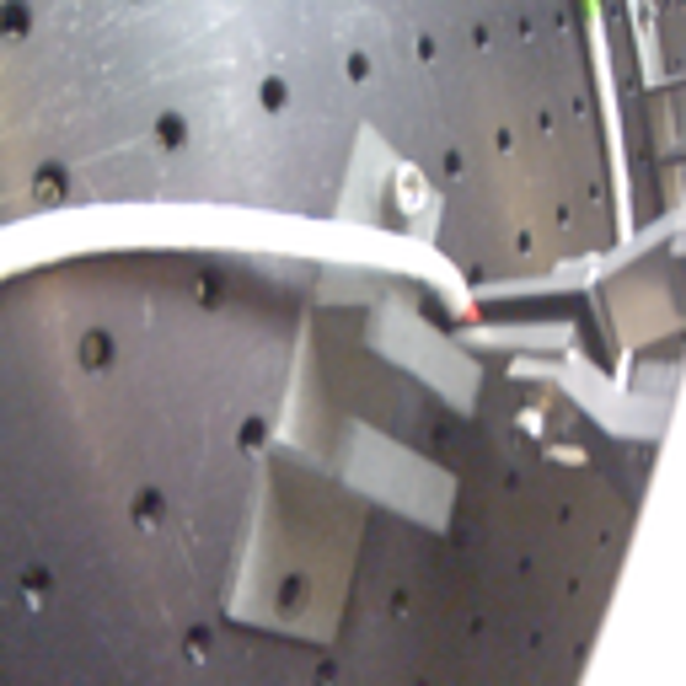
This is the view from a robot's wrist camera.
Q: How far does the camera sit from the fixture at pixel column 351, row 431 in centimeters?
A: 9.6cm
Q: Estimate depth: pixel column 222, row 570. (in centimeters)
A: 11.0cm
Q: What depth would a depth sensor at the camera report for pixel column 56, row 517 in centimeters?
A: 9.0cm
Q: Where along the depth axis is pixel column 597, row 597, counting from the camera in centimeters?
A: 20.5cm
Q: How far is the fixture at pixel column 351, row 431 from pixel column 292, row 458 in centimeters?
A: 1.8cm
